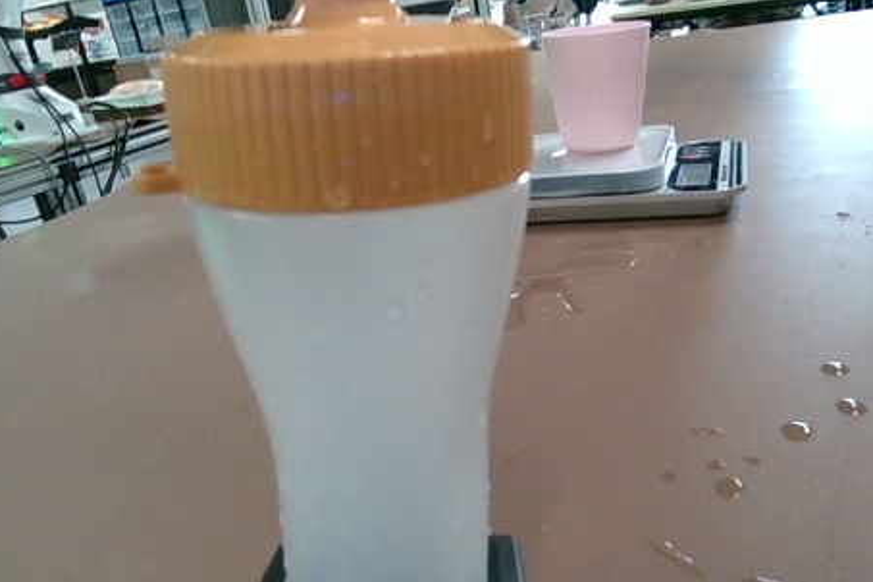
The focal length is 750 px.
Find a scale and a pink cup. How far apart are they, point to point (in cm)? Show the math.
Scale: at (661, 178), depth ≈ 50.0 cm
Pink cup: at (596, 62), depth ≈ 50.6 cm
Difference across the image ≈ 9.0 cm
Depth difference = 50.6 - 50.0 = 0.6 cm
Distance = √(difference across the image² + depth difference²) = √(9.0² + 0.6²) = 9.0 cm
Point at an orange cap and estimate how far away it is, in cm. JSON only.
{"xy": [361, 106], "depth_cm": 8.7}
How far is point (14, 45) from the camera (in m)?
1.509
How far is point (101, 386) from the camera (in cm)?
39.4
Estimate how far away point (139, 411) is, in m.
0.361
